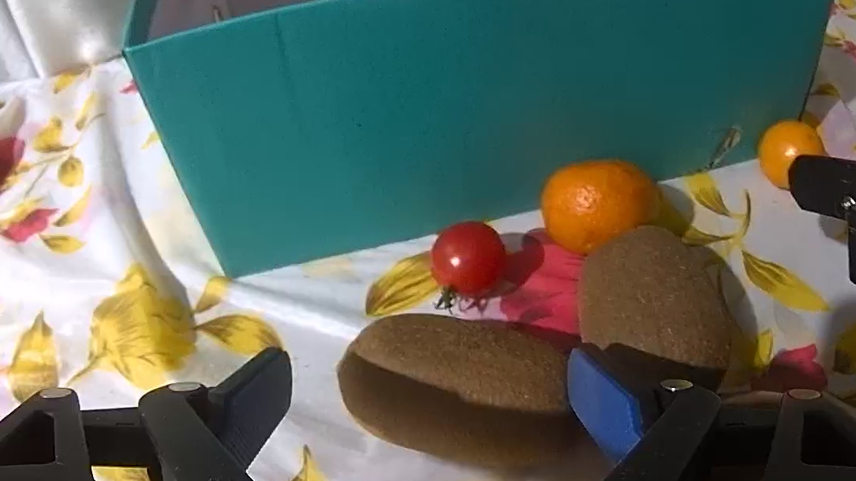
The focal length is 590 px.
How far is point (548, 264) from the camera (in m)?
0.226
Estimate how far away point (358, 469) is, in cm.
17.2
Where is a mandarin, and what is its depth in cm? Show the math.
Position in the image: (599, 205)
Edge pixels: (543, 227), (646, 174)
Size in the image = sqrt((646 - 543)^2 + (227 - 174)^2) = 116 px
Actual size: about 4.3 cm
Depth = focal length * actual size / size in the image = 590 * 4.3 / 116 = 21.9 cm
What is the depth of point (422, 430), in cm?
15.8
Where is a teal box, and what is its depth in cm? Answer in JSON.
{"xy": [465, 121], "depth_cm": 20.4}
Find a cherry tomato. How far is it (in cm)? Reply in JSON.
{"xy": [466, 256], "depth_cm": 20.7}
